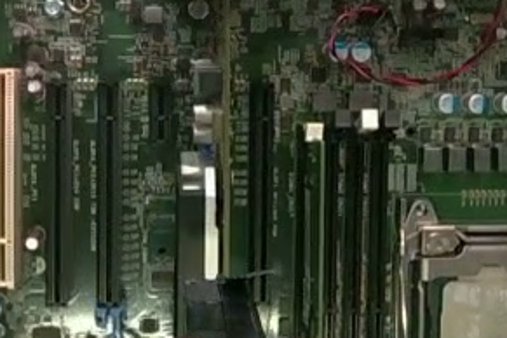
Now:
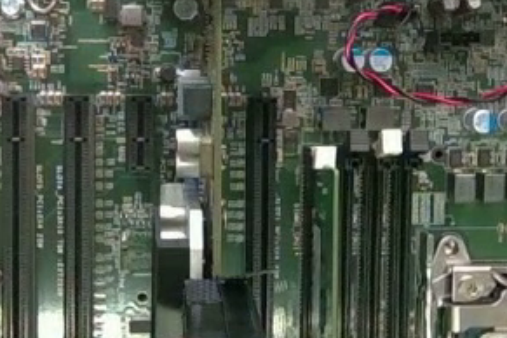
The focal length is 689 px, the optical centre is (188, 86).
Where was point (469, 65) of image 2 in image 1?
[436, 56]
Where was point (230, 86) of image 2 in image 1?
[236, 74]
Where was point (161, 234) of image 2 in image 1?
[181, 186]
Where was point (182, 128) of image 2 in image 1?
[197, 104]
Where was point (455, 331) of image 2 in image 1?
[425, 280]
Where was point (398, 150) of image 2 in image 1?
[375, 126]
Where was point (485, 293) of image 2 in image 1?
[450, 248]
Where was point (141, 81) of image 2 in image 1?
[162, 69]
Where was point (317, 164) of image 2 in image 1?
[308, 138]
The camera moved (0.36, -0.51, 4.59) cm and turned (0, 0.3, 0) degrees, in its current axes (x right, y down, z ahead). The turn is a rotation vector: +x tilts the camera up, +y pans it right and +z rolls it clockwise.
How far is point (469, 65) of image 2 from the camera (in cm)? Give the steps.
Same point in image 1: (436, 56)
Lens distortion: small
Without the rotation = (436, 56) rotated by (0, -0.3, 0) degrees = (432, 56)
Parallax in x = 432 - 469 = -37 px
Pixels from centre = 432 - 188 = 244 px
Depth = (focal length × move right - pixels from centre × move ahead) / parallax = (689 × 0.36 - 244 × 4.59) / (-37) = (248.04 - 1119.96) / (-37) = -871.92 / (-37) = 23.6 cm
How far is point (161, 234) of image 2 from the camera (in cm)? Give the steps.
Same point in image 1: (181, 186)
Lens distortion: small
Without the rotation = (181, 186) rotated by (0, -0.3, 0) degrees = (177, 186)
Parallax in y = 186 - 234 = -48 px
Pixels from centre = 186 - 86 = 100 px
Depth = (focal length × move down - pixels from centre × move ahead) / parallax = (689 × (-0.51) - 100 × 4.59) / (-48) = (-351.39 - 459) / (-48) = -810.39 / (-48) = 16.9 cm
